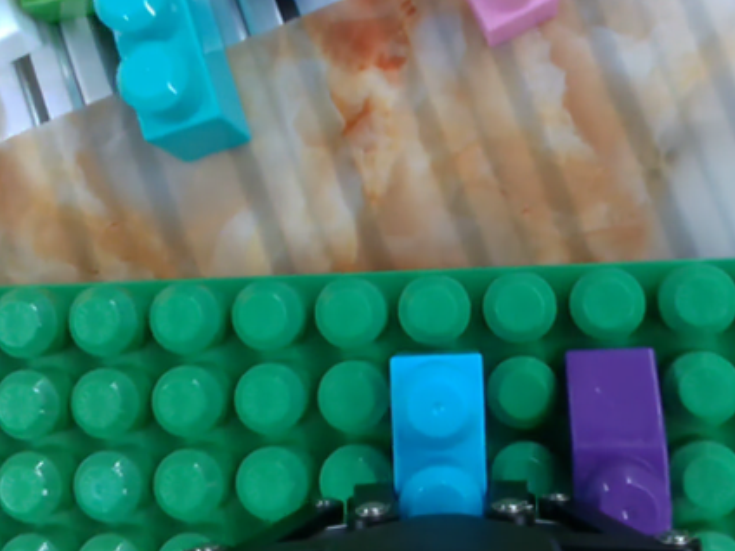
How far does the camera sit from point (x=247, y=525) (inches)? About 8.8in
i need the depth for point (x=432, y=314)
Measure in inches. About 8.1in
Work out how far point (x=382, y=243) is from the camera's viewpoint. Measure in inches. About 13.1in
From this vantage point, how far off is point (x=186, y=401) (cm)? About 22.1cm
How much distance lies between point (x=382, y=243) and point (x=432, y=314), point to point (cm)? About 13.1cm
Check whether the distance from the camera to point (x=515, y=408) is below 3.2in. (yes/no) No
